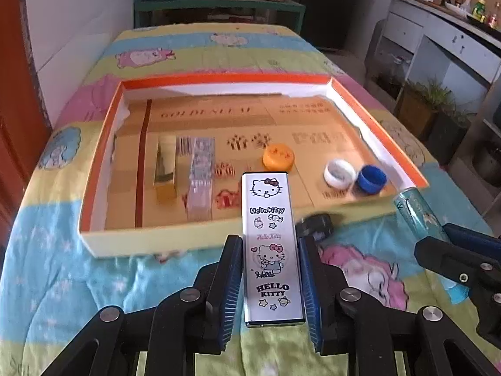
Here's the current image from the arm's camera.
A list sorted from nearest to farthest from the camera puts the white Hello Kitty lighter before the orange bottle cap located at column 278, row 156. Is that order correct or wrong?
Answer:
correct
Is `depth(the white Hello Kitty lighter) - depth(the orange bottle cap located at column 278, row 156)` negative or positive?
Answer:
negative
